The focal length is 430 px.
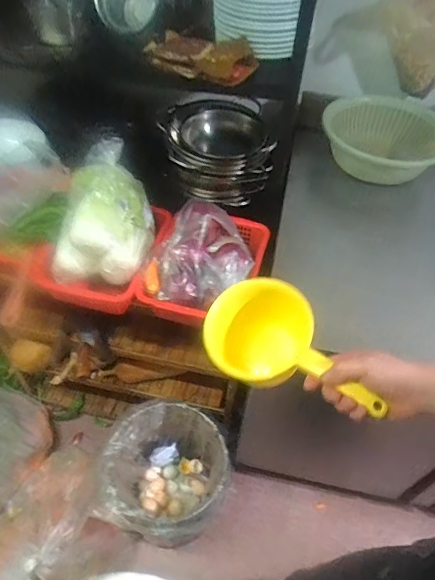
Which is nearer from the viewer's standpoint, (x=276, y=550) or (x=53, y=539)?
(x=53, y=539)

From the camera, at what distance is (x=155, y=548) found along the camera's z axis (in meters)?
1.177

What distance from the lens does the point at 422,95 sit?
1205 mm

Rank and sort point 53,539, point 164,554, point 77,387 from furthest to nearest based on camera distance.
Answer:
point 77,387
point 164,554
point 53,539

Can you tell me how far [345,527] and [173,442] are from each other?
22.07 inches

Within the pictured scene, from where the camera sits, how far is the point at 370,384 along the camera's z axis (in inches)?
20.52

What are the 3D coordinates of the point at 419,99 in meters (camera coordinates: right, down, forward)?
(0.553, -0.523, 1.184)

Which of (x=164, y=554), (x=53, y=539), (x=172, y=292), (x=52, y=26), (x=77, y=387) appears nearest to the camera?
(x=172, y=292)

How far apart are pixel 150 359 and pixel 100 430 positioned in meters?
0.464

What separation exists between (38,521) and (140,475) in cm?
28.5

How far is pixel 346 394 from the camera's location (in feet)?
1.754

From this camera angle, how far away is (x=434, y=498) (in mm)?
1118

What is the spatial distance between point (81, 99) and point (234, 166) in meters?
0.421

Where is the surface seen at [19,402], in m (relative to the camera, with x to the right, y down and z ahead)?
(-0.600, 0.343, 1.305)

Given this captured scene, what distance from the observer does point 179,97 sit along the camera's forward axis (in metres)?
1.005

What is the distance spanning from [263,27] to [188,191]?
40.7 centimetres

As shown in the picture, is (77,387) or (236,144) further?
(77,387)

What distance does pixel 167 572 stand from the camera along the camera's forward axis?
1166mm

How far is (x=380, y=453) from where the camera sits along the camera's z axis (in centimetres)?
109.4

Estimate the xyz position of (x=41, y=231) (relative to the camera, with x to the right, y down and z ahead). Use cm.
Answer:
(-36.9, -12.2, 90.0)

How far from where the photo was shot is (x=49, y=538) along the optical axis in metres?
1.057

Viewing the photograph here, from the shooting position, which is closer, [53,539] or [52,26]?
[52,26]

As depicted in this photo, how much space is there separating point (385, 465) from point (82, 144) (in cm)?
117.5
